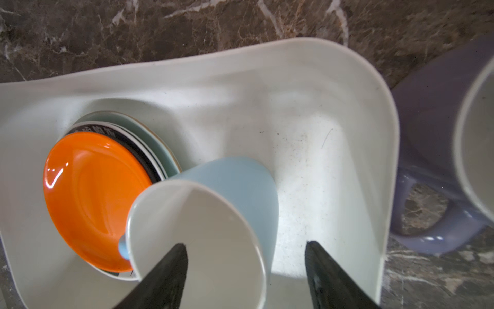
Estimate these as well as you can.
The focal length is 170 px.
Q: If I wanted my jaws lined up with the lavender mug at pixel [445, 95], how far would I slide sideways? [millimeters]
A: 88 millimeters right, roughly.
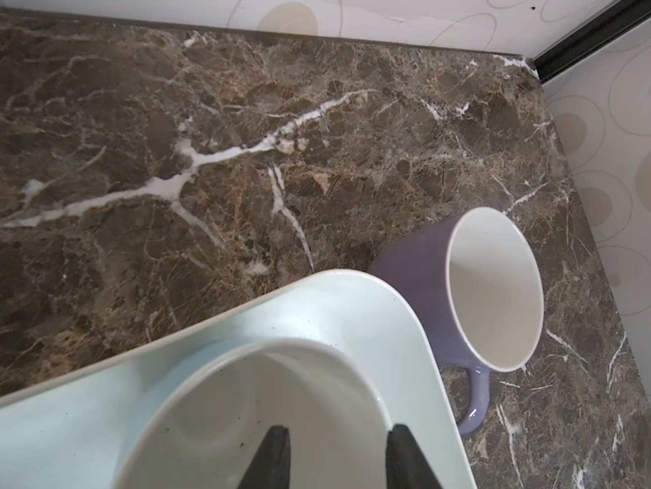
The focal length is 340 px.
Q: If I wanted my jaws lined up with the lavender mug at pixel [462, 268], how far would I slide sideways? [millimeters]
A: 94 millimeters right, roughly.
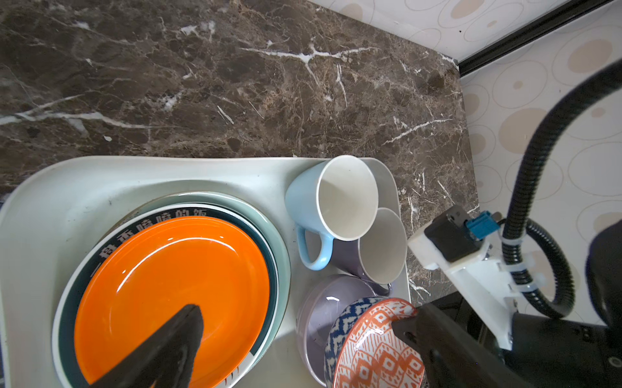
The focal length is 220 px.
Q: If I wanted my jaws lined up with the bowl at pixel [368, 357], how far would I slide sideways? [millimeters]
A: 60 millimeters right, roughly.
